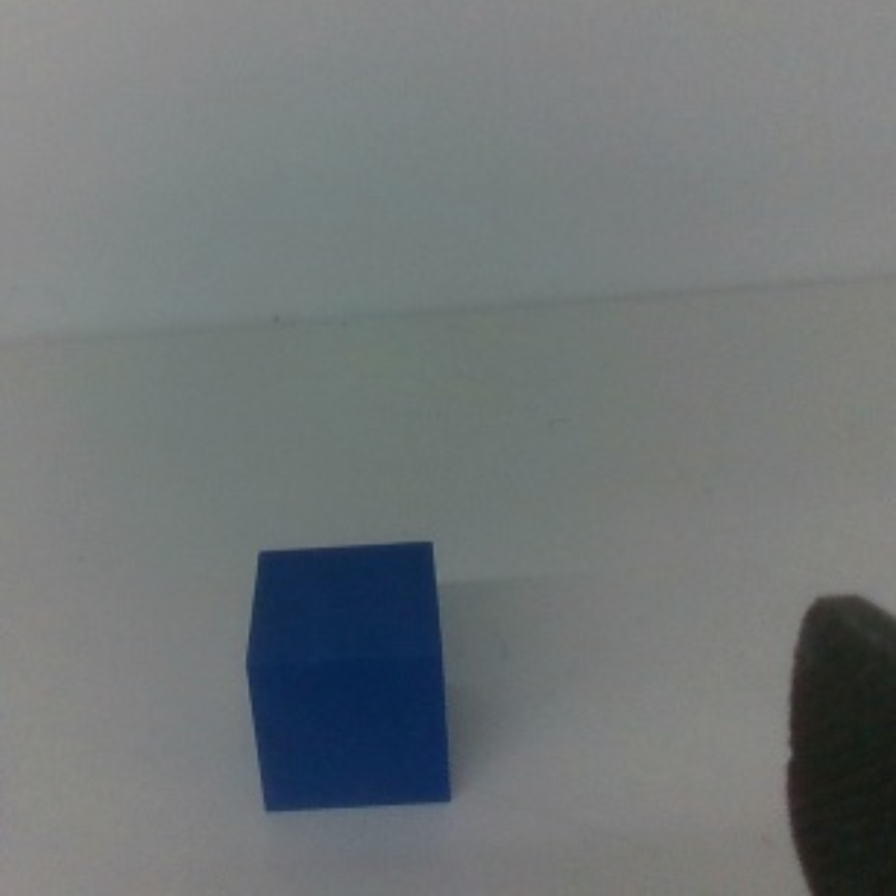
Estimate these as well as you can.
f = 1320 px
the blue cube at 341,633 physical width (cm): 4.9
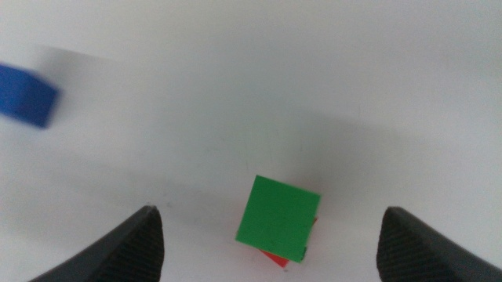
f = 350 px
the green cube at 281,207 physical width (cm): 4.8
